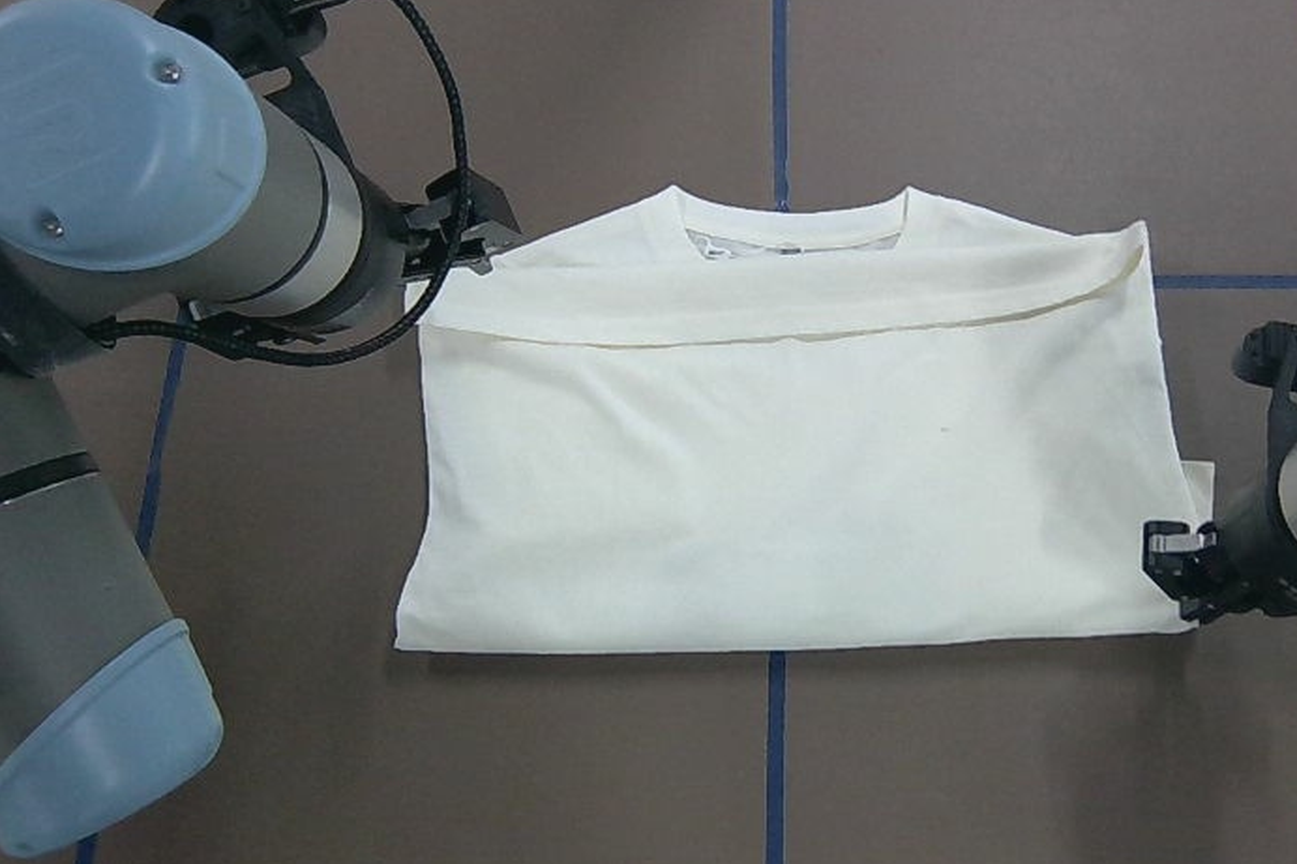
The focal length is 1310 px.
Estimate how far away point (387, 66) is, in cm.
95.6
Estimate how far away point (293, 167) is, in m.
0.44
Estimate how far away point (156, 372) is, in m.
0.87
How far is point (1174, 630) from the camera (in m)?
0.81
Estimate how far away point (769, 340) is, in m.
0.87
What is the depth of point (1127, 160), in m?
0.94
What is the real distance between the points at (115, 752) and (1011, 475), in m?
0.55
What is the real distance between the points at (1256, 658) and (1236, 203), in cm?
32.6
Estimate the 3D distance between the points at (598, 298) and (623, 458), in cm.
11.7
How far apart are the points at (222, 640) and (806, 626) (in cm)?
36.0
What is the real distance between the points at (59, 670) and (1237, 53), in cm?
87.1
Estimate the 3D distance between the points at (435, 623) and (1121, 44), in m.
0.64
